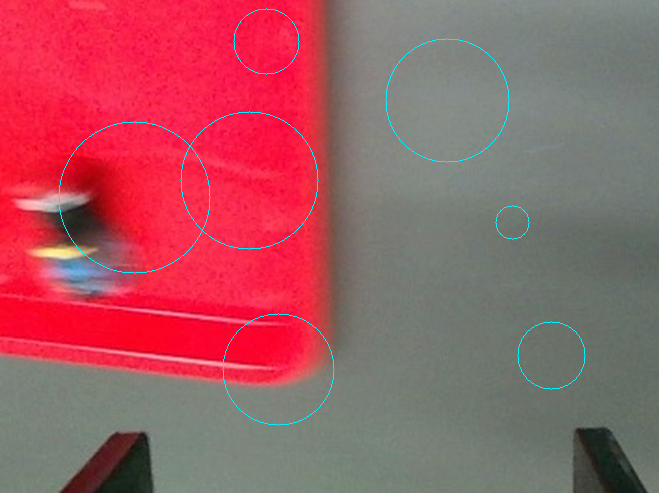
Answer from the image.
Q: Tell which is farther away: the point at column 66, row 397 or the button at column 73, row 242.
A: The point at column 66, row 397
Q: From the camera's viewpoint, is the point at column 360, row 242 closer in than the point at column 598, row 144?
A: No
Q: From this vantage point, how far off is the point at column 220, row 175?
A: 41.0 centimeters
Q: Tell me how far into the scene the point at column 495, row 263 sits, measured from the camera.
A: 40.2 centimeters
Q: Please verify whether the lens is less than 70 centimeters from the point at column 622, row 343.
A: Yes
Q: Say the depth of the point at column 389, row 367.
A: 45.6 centimeters
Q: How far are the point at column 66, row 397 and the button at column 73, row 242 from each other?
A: 16.0 centimeters
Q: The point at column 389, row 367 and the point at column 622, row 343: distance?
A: 14.2 centimeters
